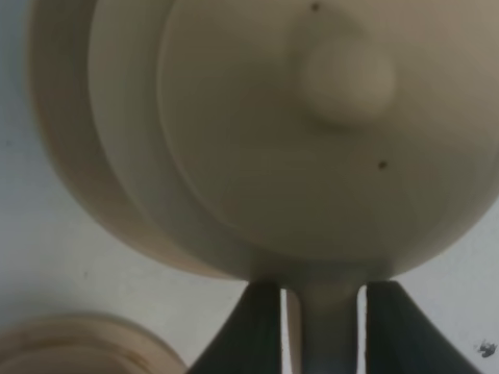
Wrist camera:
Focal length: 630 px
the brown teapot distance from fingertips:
1.7 inches
